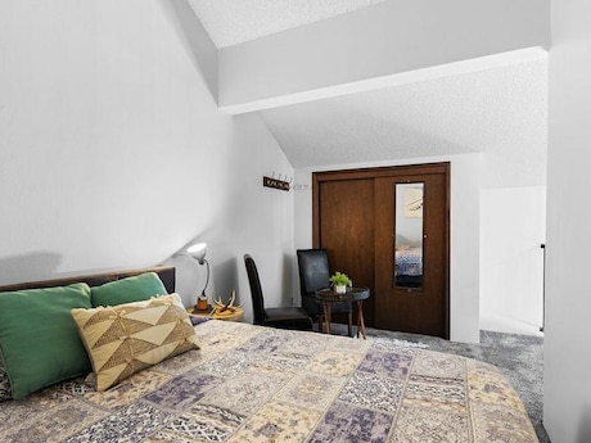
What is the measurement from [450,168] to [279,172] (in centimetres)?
191

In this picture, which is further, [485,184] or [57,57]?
[485,184]

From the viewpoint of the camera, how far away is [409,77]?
2657 mm

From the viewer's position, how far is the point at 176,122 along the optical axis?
2.74m

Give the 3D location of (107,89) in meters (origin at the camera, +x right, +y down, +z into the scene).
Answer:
(-1.19, -0.83, 2.20)

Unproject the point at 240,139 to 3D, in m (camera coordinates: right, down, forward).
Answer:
(-0.56, -0.82, 3.59)

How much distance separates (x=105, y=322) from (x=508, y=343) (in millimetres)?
3968

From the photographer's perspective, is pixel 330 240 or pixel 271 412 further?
pixel 330 240

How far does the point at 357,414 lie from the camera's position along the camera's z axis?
1.17 meters

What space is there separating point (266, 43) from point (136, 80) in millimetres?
1159

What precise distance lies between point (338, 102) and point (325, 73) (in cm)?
80

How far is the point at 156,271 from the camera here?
2.42 meters

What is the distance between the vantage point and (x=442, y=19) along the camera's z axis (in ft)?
8.16

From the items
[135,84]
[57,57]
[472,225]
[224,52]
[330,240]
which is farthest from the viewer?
[330,240]

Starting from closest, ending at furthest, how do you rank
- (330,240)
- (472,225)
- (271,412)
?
(271,412)
(472,225)
(330,240)

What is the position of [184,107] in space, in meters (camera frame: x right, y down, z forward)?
(-0.89, -0.90, 2.82)

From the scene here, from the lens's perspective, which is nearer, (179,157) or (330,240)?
(179,157)

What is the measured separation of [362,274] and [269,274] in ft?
4.01

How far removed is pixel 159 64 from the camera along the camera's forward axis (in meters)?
2.62

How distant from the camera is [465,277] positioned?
4.00 m

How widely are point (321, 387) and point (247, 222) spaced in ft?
8.16

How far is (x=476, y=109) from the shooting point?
3.35m

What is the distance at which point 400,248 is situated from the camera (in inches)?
172
